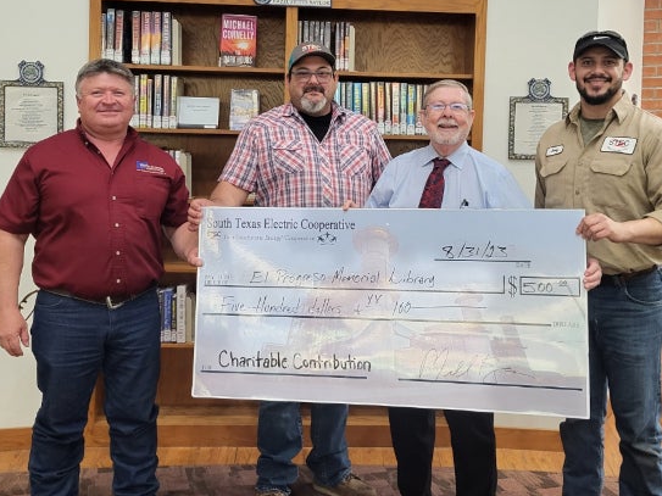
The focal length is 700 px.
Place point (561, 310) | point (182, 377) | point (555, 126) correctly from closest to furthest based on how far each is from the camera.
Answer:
point (561, 310) → point (555, 126) → point (182, 377)

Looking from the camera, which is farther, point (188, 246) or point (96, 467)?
point (96, 467)

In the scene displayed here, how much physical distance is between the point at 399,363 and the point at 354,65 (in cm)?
203

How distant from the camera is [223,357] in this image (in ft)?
7.25

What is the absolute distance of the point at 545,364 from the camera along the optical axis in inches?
79.7

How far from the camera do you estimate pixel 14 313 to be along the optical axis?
223 cm

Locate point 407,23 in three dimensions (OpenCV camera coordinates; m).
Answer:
(0.41, -1.19, 3.72)

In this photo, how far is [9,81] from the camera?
3235 mm

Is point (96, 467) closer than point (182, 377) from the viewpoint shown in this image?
Yes

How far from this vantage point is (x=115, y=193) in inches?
87.7

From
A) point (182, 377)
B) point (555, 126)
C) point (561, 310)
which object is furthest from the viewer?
point (182, 377)

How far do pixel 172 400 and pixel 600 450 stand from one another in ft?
7.64

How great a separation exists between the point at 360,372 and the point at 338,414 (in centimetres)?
70

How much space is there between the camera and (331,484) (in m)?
2.83

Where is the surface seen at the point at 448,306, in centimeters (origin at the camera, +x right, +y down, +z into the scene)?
(35, 18, 209)

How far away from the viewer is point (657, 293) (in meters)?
2.16

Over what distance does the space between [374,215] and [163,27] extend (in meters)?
1.90

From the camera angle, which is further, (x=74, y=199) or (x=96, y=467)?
(x=96, y=467)

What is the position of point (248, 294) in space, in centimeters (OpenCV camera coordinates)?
(-26, 15, 221)

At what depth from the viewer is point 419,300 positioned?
2.11 m

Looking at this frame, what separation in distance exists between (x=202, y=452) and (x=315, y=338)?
1542 millimetres

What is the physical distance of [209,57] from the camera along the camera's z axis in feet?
12.3

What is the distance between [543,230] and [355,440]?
1843 millimetres
